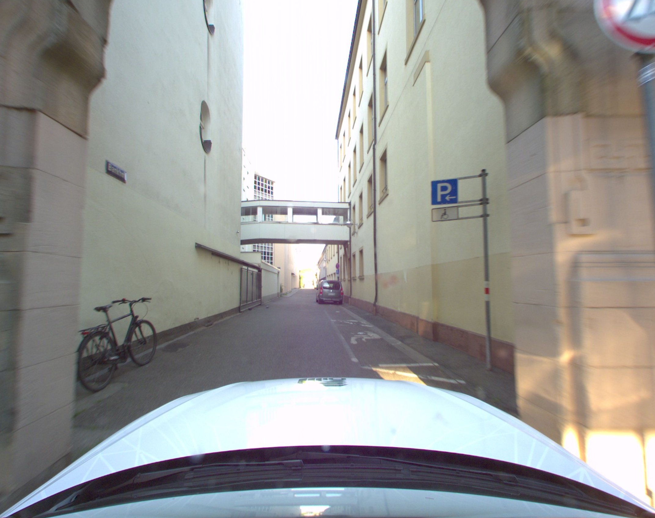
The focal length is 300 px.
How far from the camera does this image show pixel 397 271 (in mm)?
9911

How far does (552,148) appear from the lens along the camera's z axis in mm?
2114

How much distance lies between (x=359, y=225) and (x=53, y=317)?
53.9 ft

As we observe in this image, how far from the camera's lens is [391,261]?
34.6 ft

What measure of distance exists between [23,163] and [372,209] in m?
13.1

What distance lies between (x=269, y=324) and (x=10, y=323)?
8347 millimetres

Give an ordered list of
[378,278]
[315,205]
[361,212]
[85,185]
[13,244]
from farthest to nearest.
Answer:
[315,205], [361,212], [378,278], [85,185], [13,244]

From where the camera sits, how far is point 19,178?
185cm

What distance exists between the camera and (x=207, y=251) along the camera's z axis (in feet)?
28.9

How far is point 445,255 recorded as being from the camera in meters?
6.46

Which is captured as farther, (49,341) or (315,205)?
(315,205)

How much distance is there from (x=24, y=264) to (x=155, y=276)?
434 cm

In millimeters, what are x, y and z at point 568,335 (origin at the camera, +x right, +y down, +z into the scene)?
(1517, 474, 1910)

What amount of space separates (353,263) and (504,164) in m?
17.6

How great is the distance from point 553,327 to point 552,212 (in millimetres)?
755

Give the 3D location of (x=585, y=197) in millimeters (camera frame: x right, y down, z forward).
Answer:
(1742, -408, 2073)

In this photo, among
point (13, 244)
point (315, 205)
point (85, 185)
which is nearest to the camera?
point (13, 244)

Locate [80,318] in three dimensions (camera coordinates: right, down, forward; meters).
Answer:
(-1.88, 0.45, 2.18)

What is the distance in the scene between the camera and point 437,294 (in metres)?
6.78

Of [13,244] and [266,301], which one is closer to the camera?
[13,244]

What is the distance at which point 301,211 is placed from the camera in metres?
22.9

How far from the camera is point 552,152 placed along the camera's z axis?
2104 mm

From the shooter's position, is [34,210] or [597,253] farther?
[597,253]
